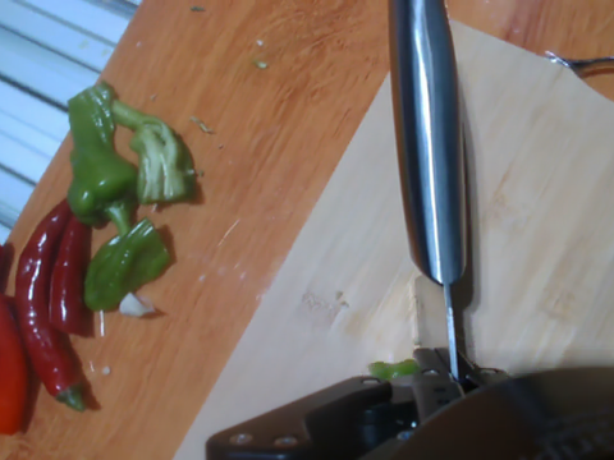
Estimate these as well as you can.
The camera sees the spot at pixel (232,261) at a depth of 30.3 centimetres.
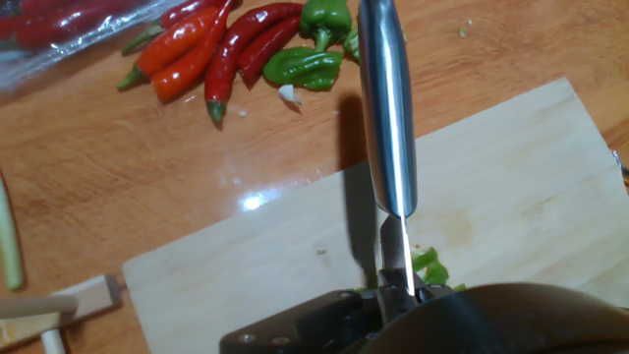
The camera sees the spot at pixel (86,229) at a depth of 28.6 centimetres.
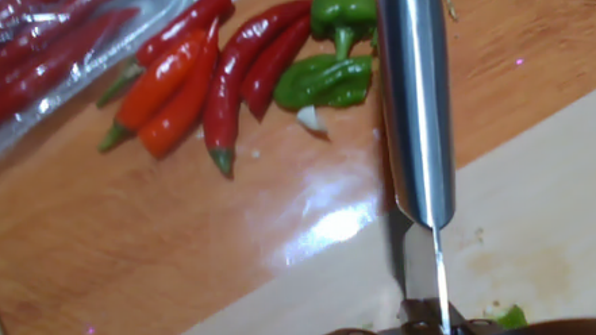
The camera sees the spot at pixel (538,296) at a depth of 29.1 centimetres.
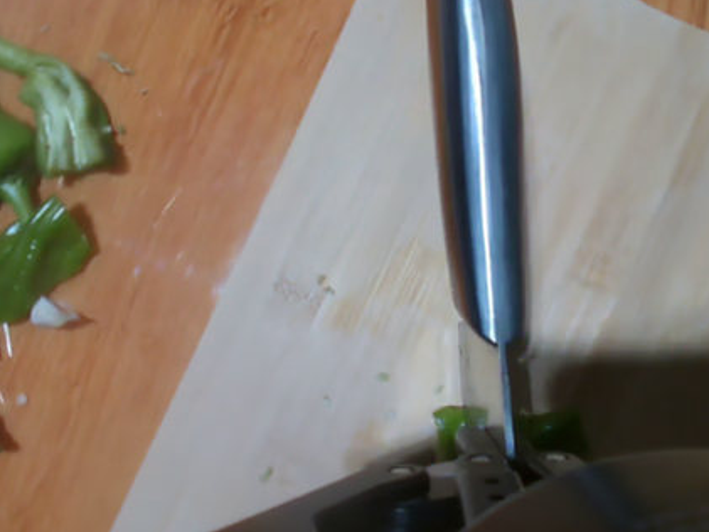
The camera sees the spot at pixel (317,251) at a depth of 28.1 centimetres.
